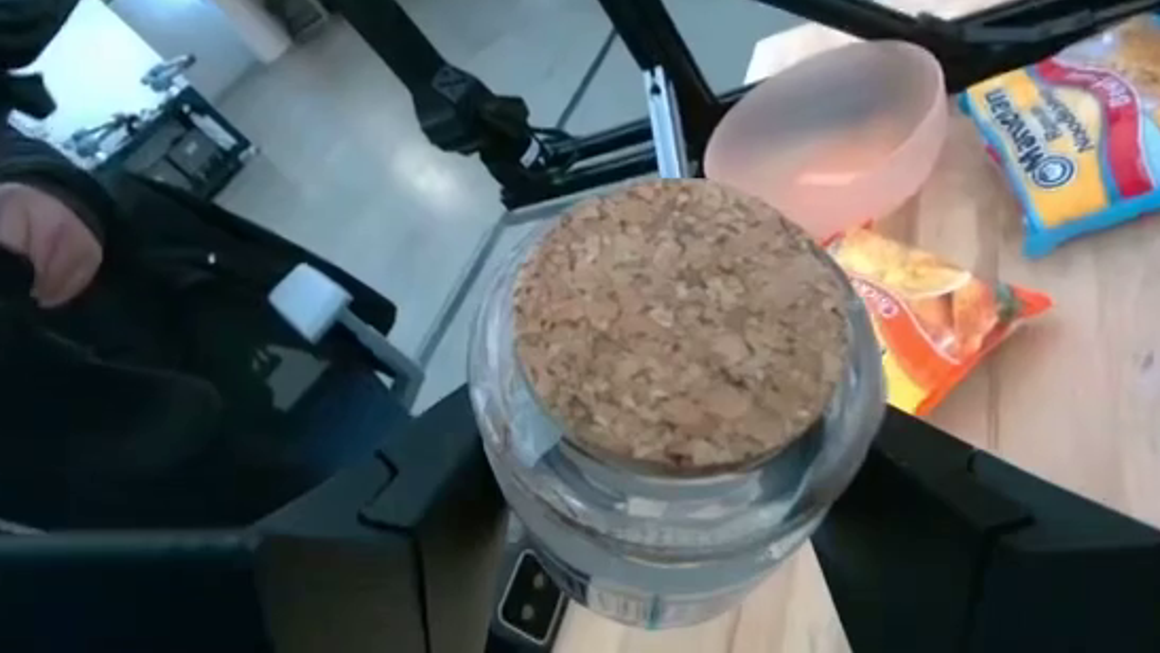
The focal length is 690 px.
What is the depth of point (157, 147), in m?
4.674
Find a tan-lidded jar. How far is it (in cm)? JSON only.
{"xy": [664, 512], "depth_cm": 6.7}
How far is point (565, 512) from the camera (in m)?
0.069
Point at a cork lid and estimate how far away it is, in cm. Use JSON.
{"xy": [683, 333], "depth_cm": 6.6}
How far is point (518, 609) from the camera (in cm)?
38.9
